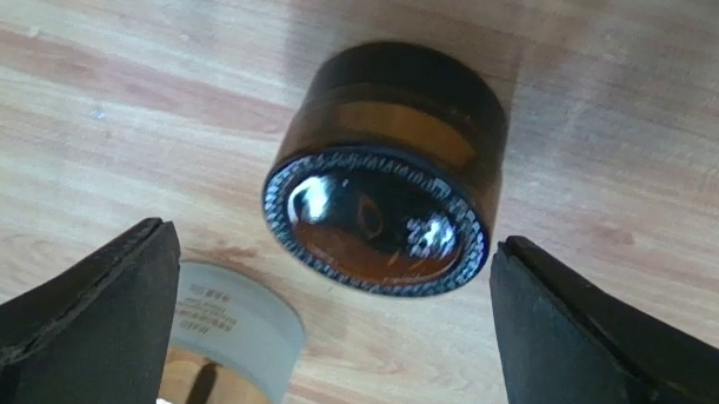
How far is the gold round compact at pixel <211, 363> located from the dark brown round jar at pixel <387, 171> in mm? Number only.
Answer: 109
What's the depth of the dark brown round jar at pixel <387, 171> in this frame in mm? Number only.
Answer: 137
Judging from the image, how far is the point at <13, 311> from the point at <277, 350> in mm? Number only.
Answer: 143
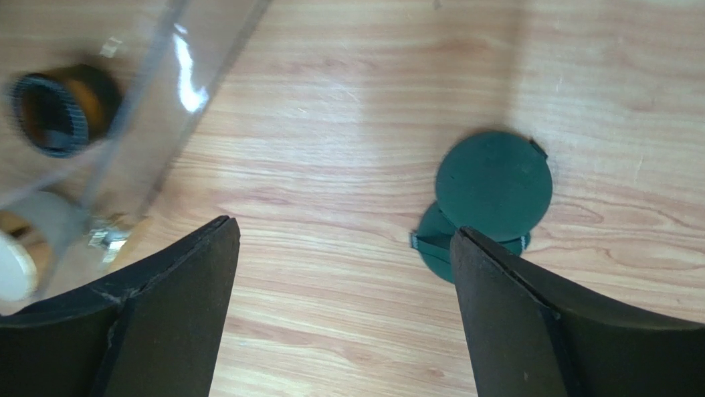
How far is the dark brown round jar at pixel <62, 110> located from the point at <578, 65> in mm? Number only.
Answer: 251
What's the depth of the dark brown round jar at pixel <62, 110> in this frame in mm? Number only.
Answer: 219
Judging from the image, how far is the point at <45, 226> from the point at <343, 75> in mm? Number only.
Answer: 210
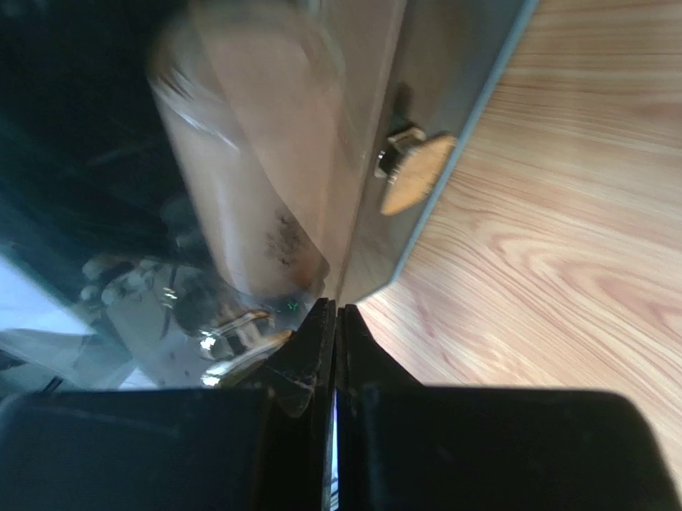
How far is the point at <658, 90> located from the drawer knob at pixel <414, 169> in mm? Number only.
Answer: 74
What's the depth of the drawer knob at pixel <414, 169> in this frame in mm? Number only.
Answer: 166
Judging from the image, how far is the point at <670, 191> from the point at <591, 96> in mm? Number only.
Answer: 36
